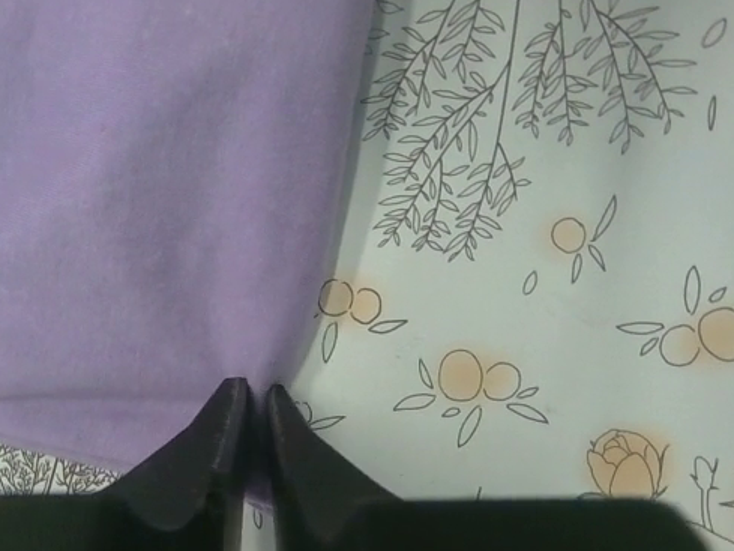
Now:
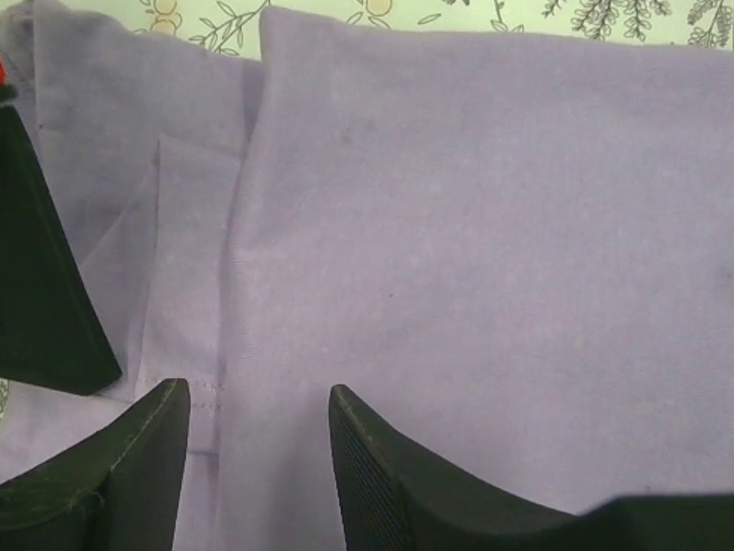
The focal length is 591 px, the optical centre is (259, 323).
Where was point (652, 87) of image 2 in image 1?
out of view
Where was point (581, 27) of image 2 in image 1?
out of view
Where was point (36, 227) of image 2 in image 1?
moved
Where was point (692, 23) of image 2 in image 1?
out of view
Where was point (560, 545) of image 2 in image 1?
on the gripper
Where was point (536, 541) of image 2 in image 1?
on the gripper
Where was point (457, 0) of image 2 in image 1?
out of view
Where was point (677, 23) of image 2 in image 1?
out of view
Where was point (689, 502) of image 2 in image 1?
on the gripper
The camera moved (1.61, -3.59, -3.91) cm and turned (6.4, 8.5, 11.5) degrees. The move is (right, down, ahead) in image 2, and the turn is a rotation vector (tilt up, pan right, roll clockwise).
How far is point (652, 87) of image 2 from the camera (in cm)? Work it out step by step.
Match in image 1: out of view, so can't triangulate
Estimated depth ≈ 17.7 cm
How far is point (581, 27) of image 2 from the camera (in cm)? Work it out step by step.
Match in image 1: out of view, so can't triangulate
Estimated depth ≈ 20.3 cm
